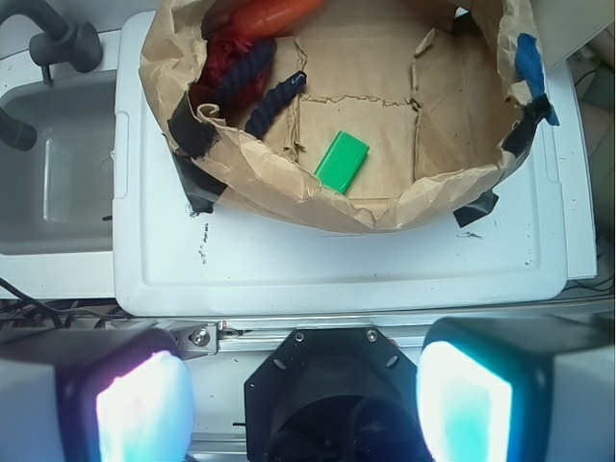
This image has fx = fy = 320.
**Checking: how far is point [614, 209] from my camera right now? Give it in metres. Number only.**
0.375

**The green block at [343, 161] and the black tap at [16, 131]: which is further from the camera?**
black tap

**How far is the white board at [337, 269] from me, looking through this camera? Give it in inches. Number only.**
10.9

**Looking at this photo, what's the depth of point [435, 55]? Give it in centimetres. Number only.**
27.7

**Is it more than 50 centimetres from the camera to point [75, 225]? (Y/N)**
N.

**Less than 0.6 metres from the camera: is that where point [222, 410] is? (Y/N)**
Y.

